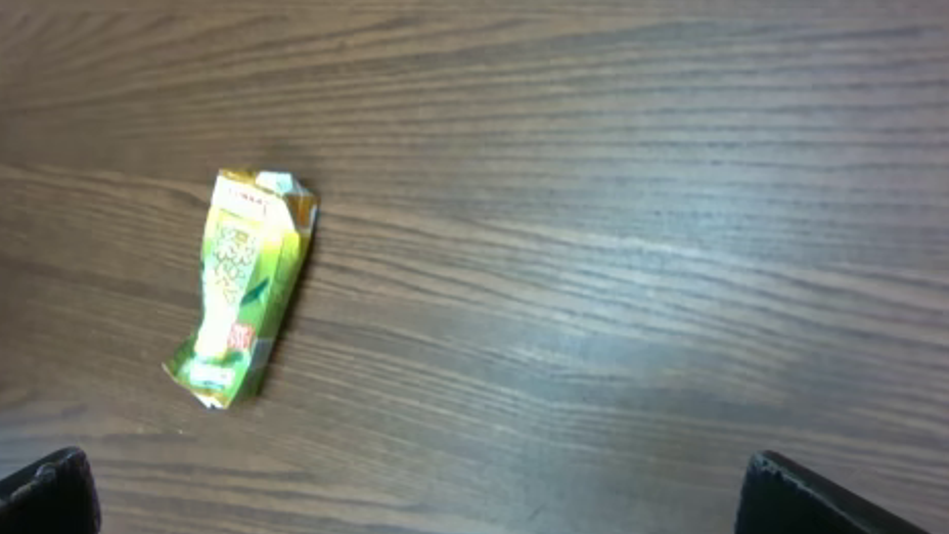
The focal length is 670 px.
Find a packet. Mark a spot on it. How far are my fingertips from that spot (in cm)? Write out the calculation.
Where the fingertips would meet: pixel (411, 486), depth ≈ 9.5 cm
Packet: pixel (240, 287), depth ≈ 37.8 cm
Forward = object depth - fingertip depth = 37.8 - 9.5 = 28.3 cm
Right of the fingertips ≈ -9.8 cm
Down from the fingertips ≈ -0.9 cm
Distance = √(forward² + right² + down²) = √(28.3² + (-9.8)² + (-0.9)²) = 30.0 cm
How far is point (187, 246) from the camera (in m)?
0.447
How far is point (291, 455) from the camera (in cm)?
40.2
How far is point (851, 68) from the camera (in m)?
0.324
